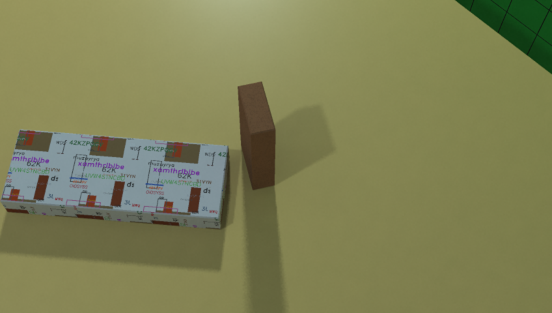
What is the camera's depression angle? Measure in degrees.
62
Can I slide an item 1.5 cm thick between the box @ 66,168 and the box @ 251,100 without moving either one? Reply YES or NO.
NO
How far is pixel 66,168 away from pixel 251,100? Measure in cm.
14.5
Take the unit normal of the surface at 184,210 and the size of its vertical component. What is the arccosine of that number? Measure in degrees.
0
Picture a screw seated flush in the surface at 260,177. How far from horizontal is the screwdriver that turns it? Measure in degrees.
0
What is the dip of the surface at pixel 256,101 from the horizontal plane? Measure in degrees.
0
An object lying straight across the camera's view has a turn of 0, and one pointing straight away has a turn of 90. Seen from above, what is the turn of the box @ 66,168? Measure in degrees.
5
